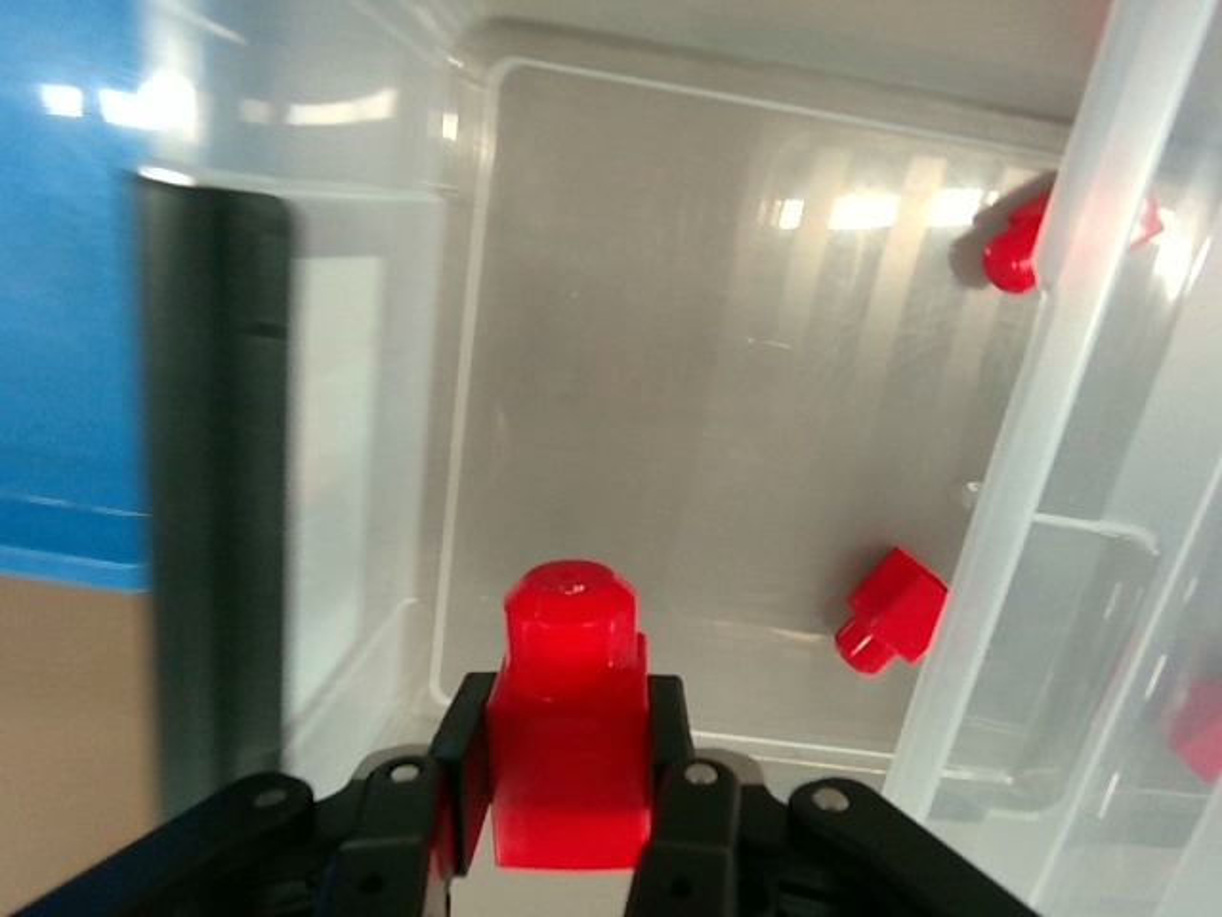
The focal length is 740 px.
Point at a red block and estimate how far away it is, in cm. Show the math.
Pixel: (568, 705)
Edges: (568, 560), (568, 870)
Span in the image = 870 - 560 = 310 px
True span ≈ 6.0 cm
Distance = focal length · true span / span in the image = 740 · 6.0 / 310 = 14.3 cm
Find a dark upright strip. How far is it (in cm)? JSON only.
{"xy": [220, 497], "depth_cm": 17.0}
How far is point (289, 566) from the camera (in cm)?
18.5
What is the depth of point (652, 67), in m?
0.30
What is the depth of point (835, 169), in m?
0.31
